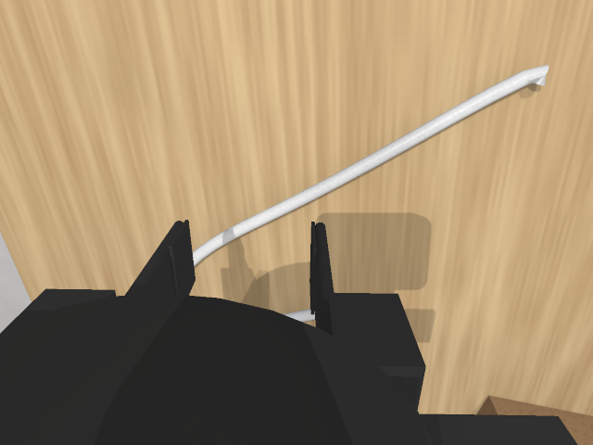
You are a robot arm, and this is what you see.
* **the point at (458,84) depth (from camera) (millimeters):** 134
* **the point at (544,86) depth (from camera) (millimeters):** 134
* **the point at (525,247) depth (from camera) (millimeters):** 161
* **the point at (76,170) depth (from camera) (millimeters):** 154
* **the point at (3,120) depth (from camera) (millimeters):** 146
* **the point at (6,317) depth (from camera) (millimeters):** 1244
